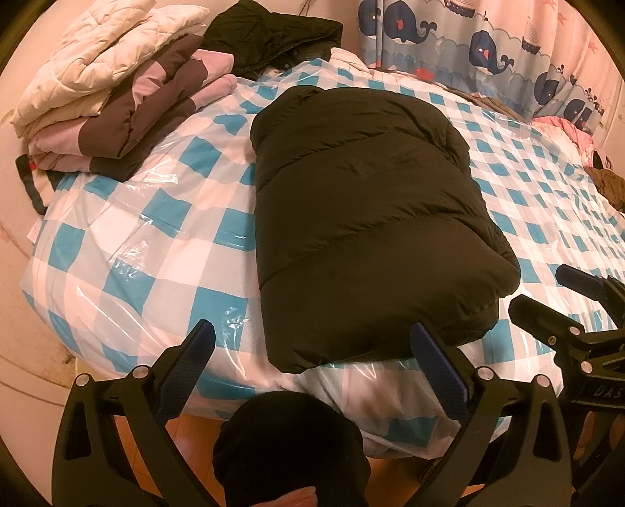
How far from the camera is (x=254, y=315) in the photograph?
23.6cm

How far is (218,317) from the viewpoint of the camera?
0.737 feet

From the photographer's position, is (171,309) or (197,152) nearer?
(171,309)

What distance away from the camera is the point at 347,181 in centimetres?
19.1

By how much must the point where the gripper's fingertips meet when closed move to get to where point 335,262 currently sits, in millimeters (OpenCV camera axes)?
(17, -29, 40)

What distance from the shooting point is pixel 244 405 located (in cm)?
19.2

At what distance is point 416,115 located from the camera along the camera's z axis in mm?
224

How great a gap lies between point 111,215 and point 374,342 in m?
0.316

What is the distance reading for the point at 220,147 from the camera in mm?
355

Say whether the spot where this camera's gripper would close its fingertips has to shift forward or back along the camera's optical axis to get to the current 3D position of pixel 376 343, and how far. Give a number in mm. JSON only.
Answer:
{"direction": "forward", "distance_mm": 28}

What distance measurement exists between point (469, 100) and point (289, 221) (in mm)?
994

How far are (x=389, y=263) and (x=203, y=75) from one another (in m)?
0.422

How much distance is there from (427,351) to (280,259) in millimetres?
131

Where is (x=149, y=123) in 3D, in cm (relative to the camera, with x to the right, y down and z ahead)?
(-21.6, -17.5, 23.2)

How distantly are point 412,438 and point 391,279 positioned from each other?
0.653ft

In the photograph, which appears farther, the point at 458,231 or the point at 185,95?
the point at 185,95

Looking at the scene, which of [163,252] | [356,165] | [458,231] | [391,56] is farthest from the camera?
[391,56]

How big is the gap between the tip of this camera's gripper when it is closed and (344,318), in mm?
35

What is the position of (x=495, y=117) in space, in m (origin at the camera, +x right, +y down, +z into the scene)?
(0.704, -0.526, 0.605)

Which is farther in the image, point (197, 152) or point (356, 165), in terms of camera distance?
point (197, 152)

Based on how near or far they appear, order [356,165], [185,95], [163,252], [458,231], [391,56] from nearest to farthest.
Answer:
1. [458,231]
2. [356,165]
3. [163,252]
4. [185,95]
5. [391,56]

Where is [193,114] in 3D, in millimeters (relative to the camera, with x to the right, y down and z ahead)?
(-209, -251, 339)

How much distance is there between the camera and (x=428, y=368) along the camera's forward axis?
0.087 m

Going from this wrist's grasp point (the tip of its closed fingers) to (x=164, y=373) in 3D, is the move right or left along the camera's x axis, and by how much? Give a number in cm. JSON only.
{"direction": "left", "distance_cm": 5.0}

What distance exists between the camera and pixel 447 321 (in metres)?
0.158

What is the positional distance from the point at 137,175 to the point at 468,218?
1.291 feet

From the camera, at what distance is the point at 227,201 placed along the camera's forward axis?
0.300 m
